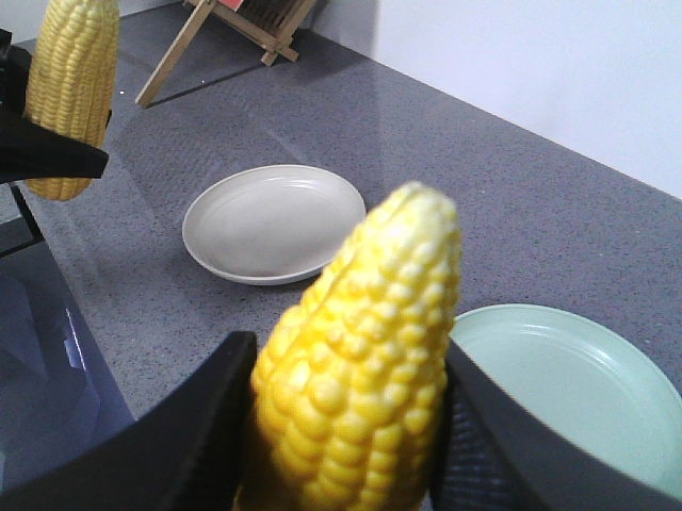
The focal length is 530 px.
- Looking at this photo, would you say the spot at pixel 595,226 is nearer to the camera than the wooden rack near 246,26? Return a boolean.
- True
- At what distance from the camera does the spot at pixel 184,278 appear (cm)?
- 56.9 centimeters.
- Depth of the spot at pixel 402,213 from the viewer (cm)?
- 8.8 centimeters.
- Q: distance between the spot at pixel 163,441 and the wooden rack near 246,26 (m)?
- 0.971 meters.
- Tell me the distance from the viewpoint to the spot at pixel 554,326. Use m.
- 0.463 meters.
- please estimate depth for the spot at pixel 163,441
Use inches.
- 2.9 inches.
